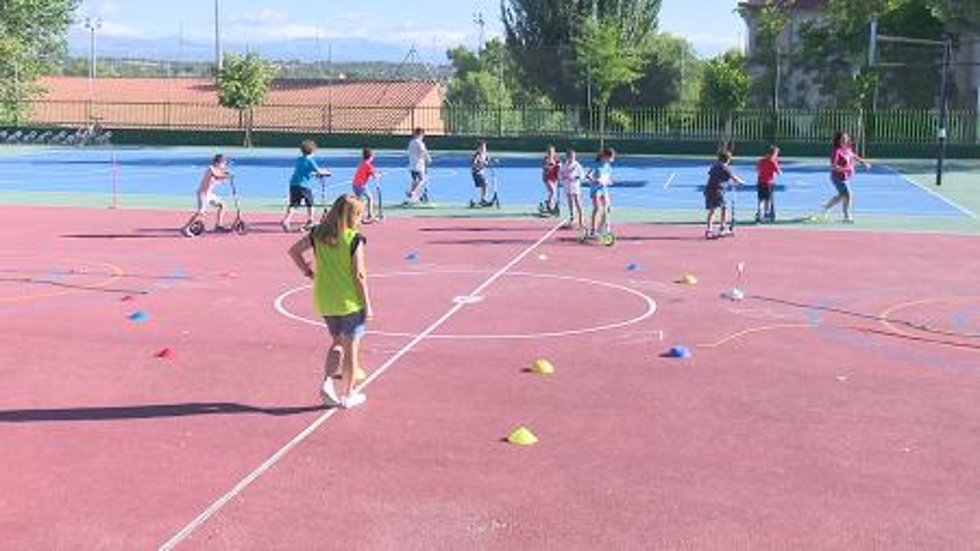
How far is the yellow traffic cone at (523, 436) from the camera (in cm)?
798.0
